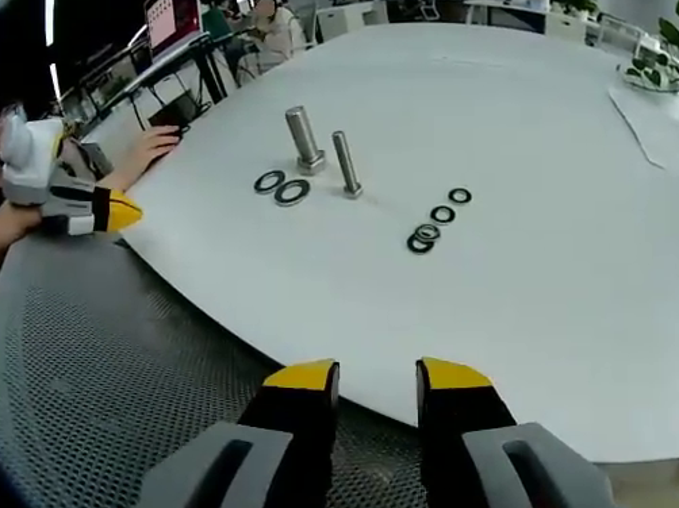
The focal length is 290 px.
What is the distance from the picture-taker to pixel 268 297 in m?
0.202

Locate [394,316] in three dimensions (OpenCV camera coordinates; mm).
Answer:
(33, 39, 170)

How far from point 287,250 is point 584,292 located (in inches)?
8.83

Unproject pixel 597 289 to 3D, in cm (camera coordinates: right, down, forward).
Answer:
(17.4, 2.9, 13.5)

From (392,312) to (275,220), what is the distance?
138mm

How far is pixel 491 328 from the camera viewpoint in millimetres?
147

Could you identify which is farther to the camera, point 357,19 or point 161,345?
point 357,19

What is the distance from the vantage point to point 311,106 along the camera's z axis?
405 mm

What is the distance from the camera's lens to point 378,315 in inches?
6.84

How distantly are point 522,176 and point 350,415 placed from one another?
237mm

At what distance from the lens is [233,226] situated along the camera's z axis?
0.862 feet

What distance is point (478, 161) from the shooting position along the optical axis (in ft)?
0.781

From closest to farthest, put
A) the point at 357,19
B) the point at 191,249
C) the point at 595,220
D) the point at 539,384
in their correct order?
the point at 539,384, the point at 595,220, the point at 191,249, the point at 357,19

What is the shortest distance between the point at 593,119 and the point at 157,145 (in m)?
0.741

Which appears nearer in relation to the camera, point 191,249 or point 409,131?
point 191,249

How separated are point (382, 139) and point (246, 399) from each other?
0.910 ft

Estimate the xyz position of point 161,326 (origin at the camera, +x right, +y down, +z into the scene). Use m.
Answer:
(-0.160, 0.067, 0.215)

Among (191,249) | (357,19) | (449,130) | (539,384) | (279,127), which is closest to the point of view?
(539,384)

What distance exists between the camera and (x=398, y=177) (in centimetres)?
24.8

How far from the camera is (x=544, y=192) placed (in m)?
0.196

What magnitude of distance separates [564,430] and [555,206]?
6.87 inches

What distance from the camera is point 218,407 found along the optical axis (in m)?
0.158

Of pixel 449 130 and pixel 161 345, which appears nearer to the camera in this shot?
pixel 161 345
